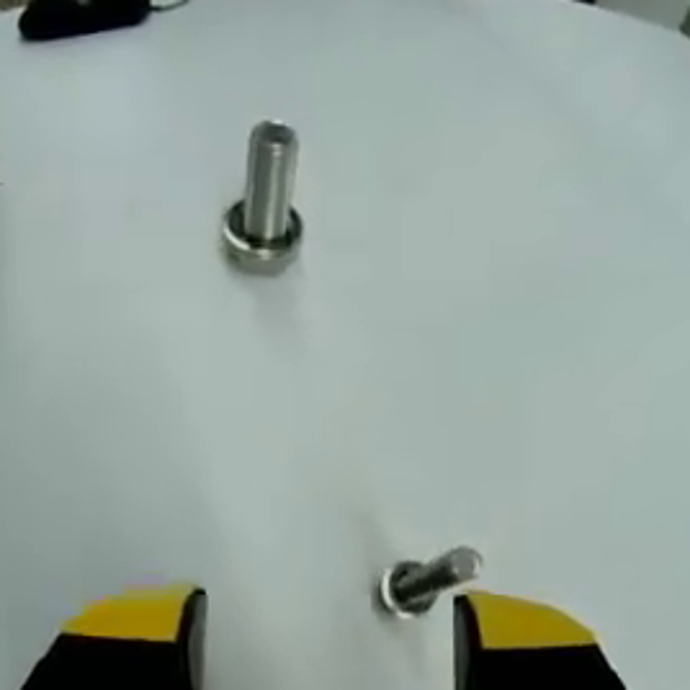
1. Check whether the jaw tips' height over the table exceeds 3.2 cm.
yes
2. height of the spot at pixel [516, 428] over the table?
It's 0.0 cm up.
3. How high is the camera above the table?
The camera is at 19.0 cm.
